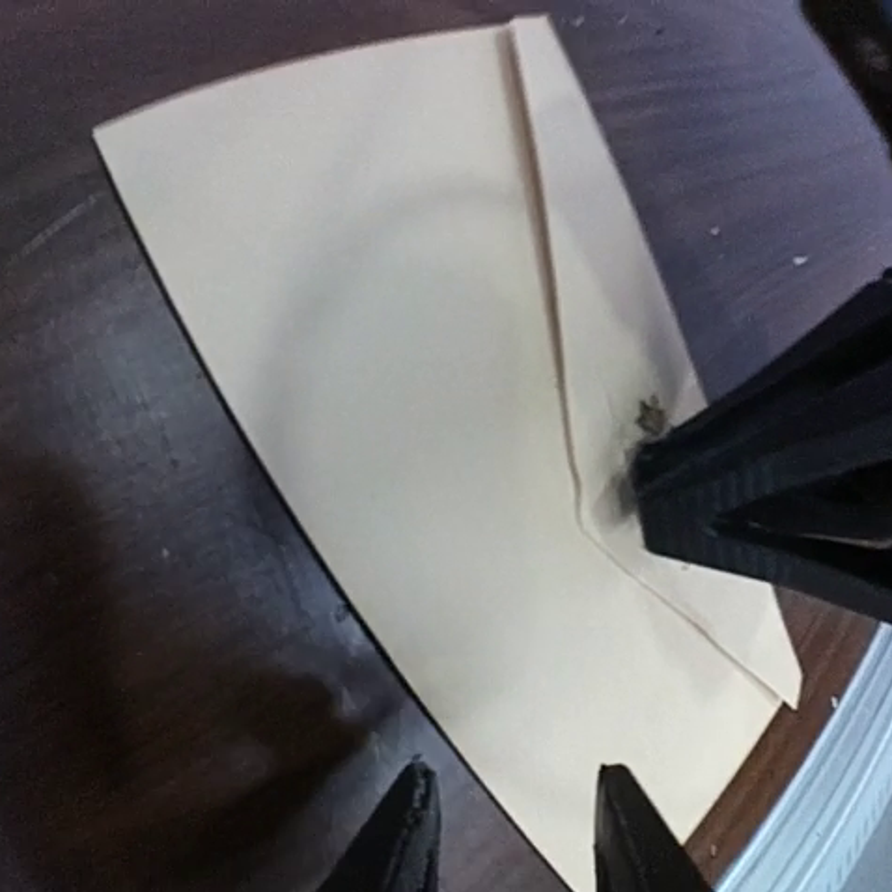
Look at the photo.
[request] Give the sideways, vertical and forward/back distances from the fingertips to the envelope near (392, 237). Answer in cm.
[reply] 2.3 centimetres to the left, 8.0 centimetres up, 5.4 centimetres forward.
